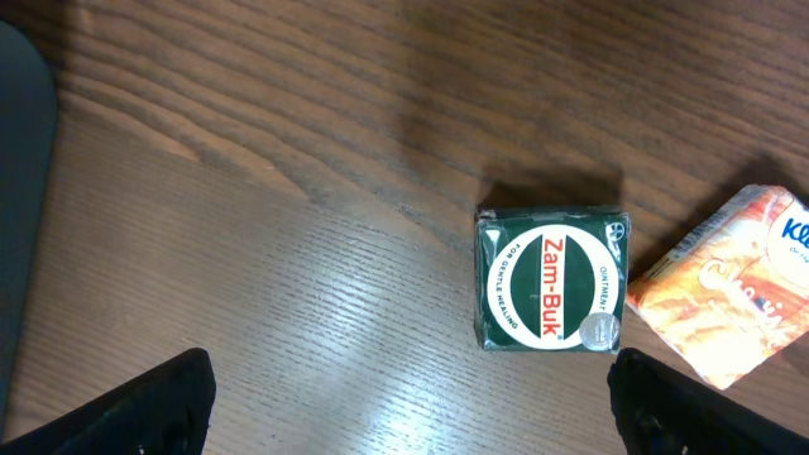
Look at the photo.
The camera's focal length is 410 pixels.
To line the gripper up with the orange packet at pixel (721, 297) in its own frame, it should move 129 mm right and 26 mm down.
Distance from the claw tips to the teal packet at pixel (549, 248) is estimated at 102 mm.
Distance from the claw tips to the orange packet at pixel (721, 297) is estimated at 147 mm.
